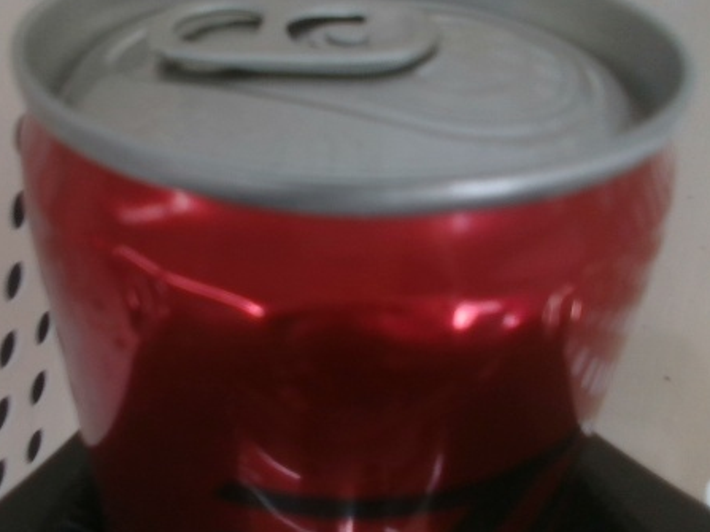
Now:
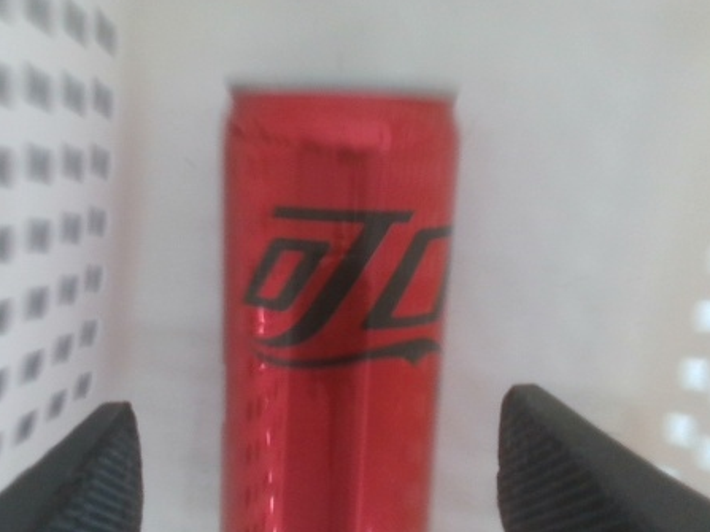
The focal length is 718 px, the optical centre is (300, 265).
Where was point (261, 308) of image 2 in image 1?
moved
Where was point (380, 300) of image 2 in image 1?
moved
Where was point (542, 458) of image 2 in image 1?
on the gripper
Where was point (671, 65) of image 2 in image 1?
out of view
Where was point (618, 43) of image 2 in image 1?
out of view
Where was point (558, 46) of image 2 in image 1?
out of view
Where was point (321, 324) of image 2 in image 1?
moved
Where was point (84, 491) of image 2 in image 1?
on the gripper
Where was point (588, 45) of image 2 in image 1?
out of view
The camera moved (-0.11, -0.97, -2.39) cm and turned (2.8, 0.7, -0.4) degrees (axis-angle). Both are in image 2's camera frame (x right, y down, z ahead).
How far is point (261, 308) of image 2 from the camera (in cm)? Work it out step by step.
In image 1: it moved, so can't triangulate
Depth ≈ 16.8 cm
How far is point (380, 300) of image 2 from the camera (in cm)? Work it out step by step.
In image 1: it moved, so can't triangulate
Depth ≈ 16.4 cm
